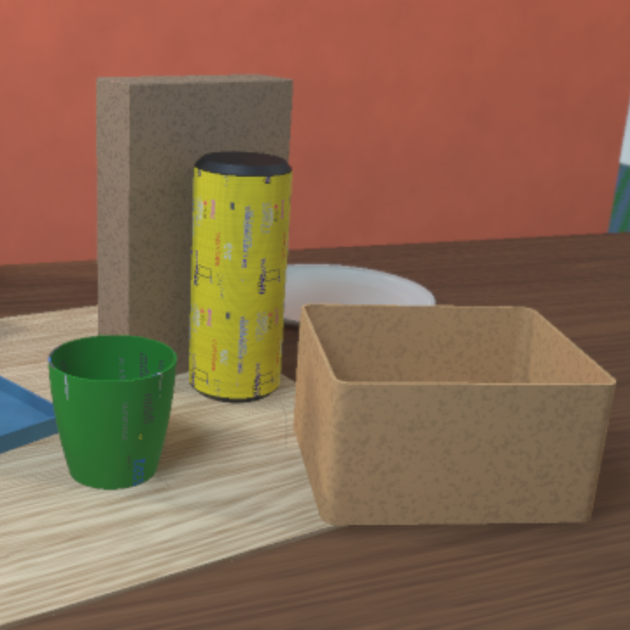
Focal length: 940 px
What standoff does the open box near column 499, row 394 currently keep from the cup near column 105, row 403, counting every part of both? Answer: 64 millimeters
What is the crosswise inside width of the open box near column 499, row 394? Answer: 102 millimeters
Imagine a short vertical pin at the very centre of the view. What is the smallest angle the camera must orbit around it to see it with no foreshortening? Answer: 19°
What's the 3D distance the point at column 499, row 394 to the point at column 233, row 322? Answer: 163 millimeters
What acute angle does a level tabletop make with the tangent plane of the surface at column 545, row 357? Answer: 90°
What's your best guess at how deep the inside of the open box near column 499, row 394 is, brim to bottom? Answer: 66 millimeters
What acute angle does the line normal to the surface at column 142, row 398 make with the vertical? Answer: 86°
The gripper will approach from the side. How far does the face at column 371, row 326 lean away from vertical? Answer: 0°
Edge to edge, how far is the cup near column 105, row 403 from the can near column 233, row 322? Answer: 62 millimeters
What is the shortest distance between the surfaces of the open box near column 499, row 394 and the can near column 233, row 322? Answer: 30 millimeters
